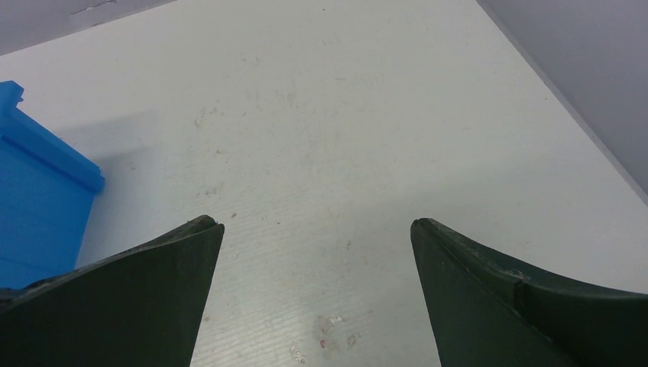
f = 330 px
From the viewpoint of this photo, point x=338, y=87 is 345 millimeters away.
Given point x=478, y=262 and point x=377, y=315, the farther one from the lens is point x=377, y=315.
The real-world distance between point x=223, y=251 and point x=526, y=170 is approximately 261 millimeters.
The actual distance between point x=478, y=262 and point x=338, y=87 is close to 283 millimeters.
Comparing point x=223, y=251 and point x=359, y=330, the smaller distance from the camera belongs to point x=359, y=330.
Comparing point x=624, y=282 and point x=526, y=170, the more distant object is point x=526, y=170.
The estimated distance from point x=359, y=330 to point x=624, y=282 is 183 millimeters.
